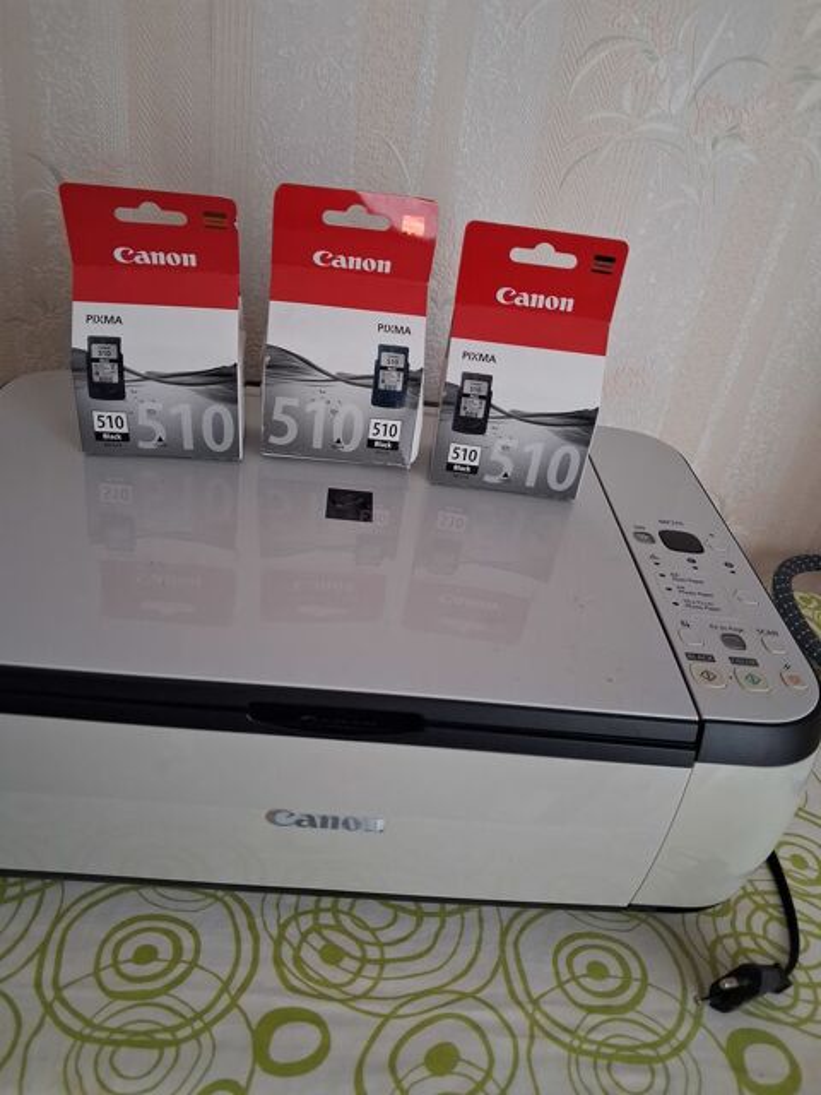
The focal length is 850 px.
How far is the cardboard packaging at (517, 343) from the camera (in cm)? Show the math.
Edges: (545, 228), (508, 492)
Physical span ≈ 15.0 cm
Span in the image = √((545 − 508)² + (492 − 228)²) = 267 px
Distance from the camera = focal length × physical span / span in the image = 850 × 15.0 / 267 = 47.8 cm
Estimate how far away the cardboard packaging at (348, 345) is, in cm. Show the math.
Edges: (354, 189), (336, 460)
Physical span ≈ 15.5 cm
Span in the image = √((354 − 336)² + (460 − 189)²) = 272 px
Distance from the camera = focal length × physical span / span in the image = 850 × 15.5 / 272 = 48.4 cm
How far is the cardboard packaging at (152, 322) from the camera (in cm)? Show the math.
Edges: (145, 189), (153, 456)
Physical span ≈ 14.5 cm
Span in the image = √((153 − 145)² + (456 − 189)²) = 267 px
Distance from the camera = focal length × physical span / span in the image = 850 × 14.5 / 267 = 46.2 cm
